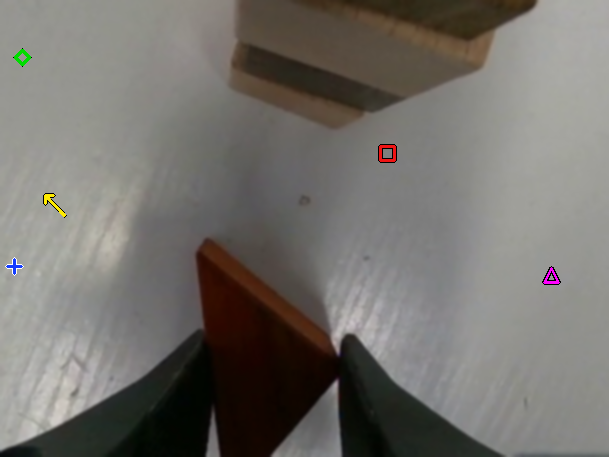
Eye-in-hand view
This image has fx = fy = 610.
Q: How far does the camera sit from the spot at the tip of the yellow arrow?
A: 150 millimeters
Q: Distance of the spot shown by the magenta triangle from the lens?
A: 170 millimeters
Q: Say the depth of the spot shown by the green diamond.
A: 147 millimeters
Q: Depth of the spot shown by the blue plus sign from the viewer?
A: 151 millimeters
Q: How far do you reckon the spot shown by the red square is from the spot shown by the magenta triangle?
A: 59 millimeters
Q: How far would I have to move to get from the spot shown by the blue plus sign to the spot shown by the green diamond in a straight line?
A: 51 millimeters
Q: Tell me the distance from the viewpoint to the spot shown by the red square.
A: 161 millimeters
